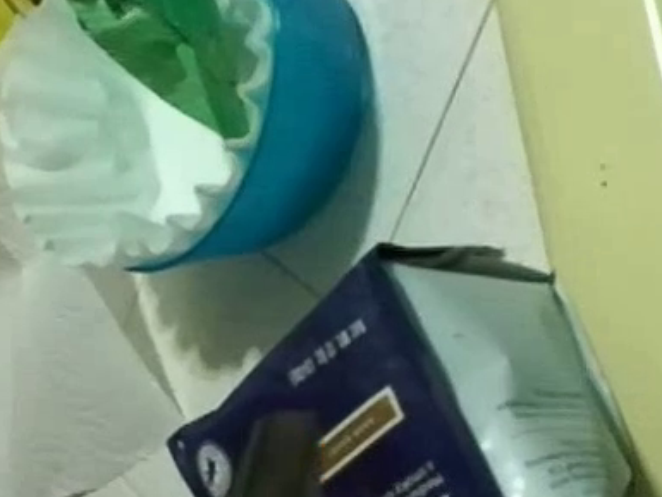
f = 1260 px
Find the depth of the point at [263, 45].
That's 14.3 inches.

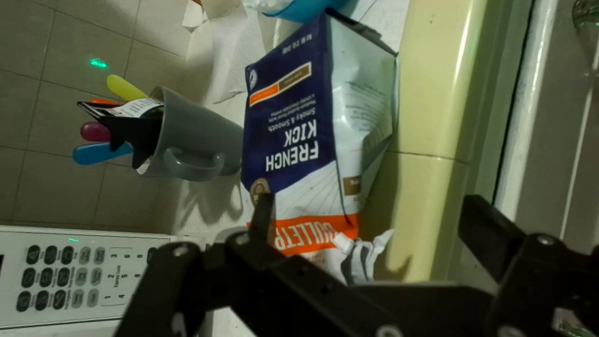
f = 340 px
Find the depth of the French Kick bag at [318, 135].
That's 7.4 inches.

